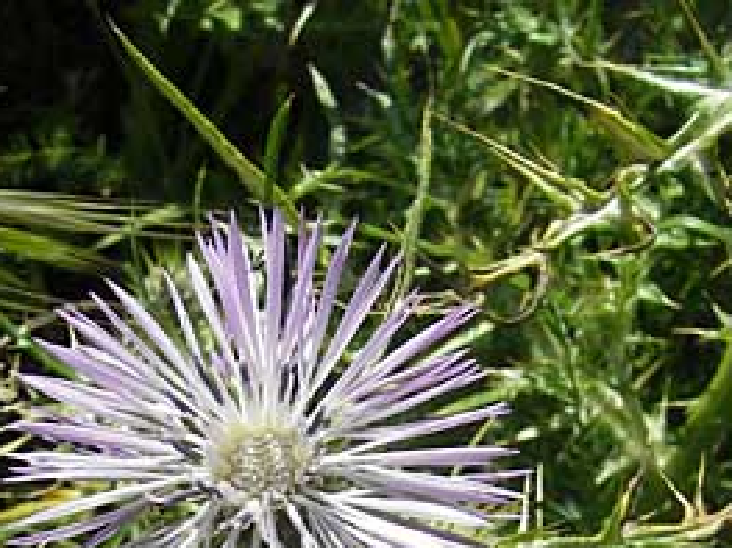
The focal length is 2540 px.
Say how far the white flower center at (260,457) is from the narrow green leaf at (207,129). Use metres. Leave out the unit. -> 0.033
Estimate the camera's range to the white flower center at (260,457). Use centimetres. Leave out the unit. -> 23.1
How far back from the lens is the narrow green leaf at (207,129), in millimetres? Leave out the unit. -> 239
